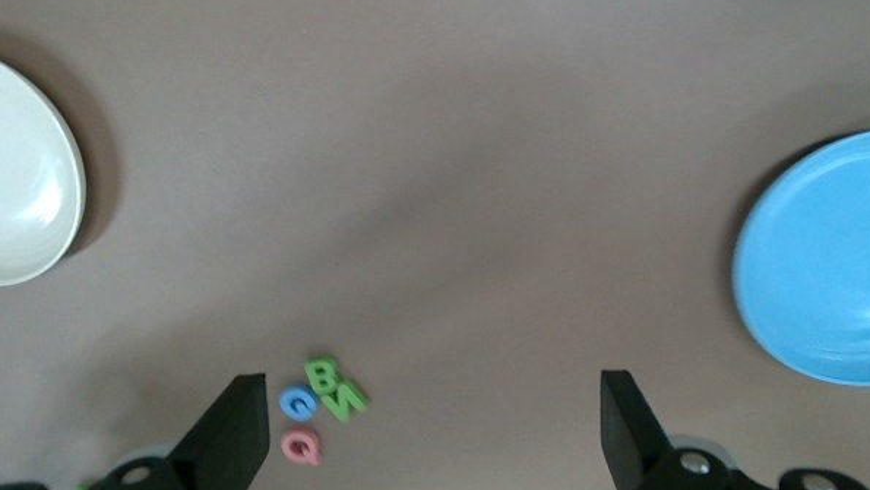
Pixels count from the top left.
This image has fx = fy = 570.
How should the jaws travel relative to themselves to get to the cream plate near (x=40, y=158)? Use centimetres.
left by 33.0 centimeters, up by 4.1 centimeters and forward by 29.2 centimeters
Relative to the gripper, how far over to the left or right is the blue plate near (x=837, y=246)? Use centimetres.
right by 28.4 centimeters
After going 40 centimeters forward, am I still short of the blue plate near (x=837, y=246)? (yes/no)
no
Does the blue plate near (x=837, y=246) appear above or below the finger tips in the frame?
above
